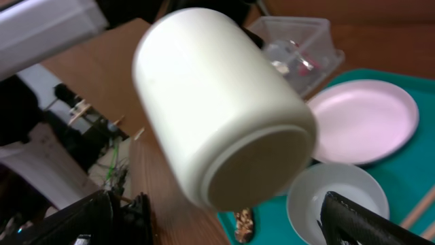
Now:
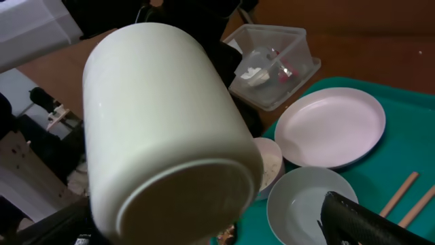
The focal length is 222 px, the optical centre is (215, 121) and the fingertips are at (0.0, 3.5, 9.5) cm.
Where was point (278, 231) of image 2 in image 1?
[298, 227]
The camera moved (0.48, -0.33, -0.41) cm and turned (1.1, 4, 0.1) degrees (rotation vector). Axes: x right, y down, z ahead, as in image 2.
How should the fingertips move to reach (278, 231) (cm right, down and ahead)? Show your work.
Match in image 1: (298, 227)
Lens distortion: small
Without the rotation = (298, 227) rotated by (-1.1, -4, -0.1) degrees = (282, 230)
Shift in x = 282 - 278 = 4 px, too small to triangulate
Estimated depth ≈ 30.5 cm
Right of the camera = (x - centre x) · depth / focal length = (278 - 215) · 30.5 / 222 = 8.7 cm
Down from the camera = (y - centre y) · depth / focal length = (231 - 121) · 30.5 / 222 = 15.1 cm
Offset = (right, down, depth) - fingertips = (8.7, 15.1, 30.5) - (0.0, 3.5, 9.5) = (8.7, 11.6, 21.0) cm
Would closing now pinch that exact spot? no
